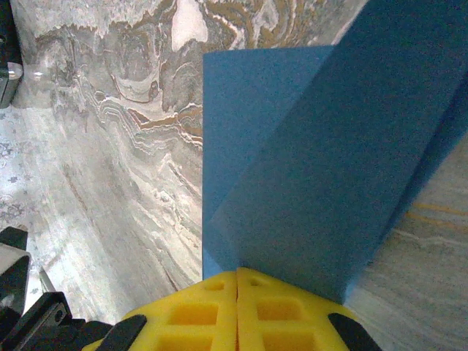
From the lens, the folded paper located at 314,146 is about 2.6 inches away.
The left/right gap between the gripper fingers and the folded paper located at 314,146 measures 0.7 inches to the right.
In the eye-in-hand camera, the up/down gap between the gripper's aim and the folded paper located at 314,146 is 1.9 inches up.
